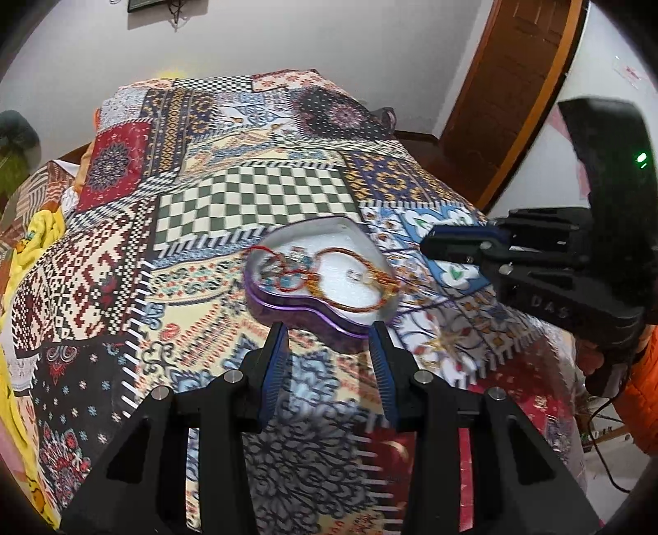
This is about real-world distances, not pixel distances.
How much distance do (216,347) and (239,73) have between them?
4.782ft

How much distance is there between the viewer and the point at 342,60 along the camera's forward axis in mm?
1170

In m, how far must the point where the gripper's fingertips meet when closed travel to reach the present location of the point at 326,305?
0.017

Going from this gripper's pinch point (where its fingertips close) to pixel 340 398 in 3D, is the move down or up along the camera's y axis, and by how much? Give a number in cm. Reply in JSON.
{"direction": "down", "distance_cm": 4.5}

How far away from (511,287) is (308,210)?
19.6 centimetres

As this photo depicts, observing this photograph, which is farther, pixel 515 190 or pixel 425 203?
pixel 515 190

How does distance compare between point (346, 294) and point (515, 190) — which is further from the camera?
point (515, 190)

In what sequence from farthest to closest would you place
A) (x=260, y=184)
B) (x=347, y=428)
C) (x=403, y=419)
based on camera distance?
1. (x=260, y=184)
2. (x=347, y=428)
3. (x=403, y=419)

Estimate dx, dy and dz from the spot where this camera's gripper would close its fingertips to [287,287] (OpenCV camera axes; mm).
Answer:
(-26, -21, 21)

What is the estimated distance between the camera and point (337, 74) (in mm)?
1250

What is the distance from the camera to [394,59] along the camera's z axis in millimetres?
1250

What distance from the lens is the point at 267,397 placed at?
0.076 metres

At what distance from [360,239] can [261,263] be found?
8.0 cm

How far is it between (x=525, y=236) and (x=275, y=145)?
39.6 cm

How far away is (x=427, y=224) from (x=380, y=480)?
0.261 m

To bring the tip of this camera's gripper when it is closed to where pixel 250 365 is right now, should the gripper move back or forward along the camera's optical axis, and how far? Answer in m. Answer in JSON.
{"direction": "back", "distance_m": 0.043}

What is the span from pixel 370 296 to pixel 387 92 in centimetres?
186.0

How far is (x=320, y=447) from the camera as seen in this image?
0.381 feet

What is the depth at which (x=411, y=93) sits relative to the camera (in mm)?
1539

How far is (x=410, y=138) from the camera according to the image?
75.64 inches

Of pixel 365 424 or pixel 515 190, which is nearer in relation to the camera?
pixel 365 424

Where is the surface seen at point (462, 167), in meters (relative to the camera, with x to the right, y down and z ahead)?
(1.075, -0.799, 1.757)

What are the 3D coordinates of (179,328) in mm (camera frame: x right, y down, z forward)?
(-106, 44, 152)

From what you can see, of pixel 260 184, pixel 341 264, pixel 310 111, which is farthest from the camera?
pixel 310 111

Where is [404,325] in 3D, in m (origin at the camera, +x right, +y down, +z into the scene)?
(0.056, 0.045, 0.180)

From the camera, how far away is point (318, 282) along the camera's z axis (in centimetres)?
16.0

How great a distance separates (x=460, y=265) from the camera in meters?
0.243
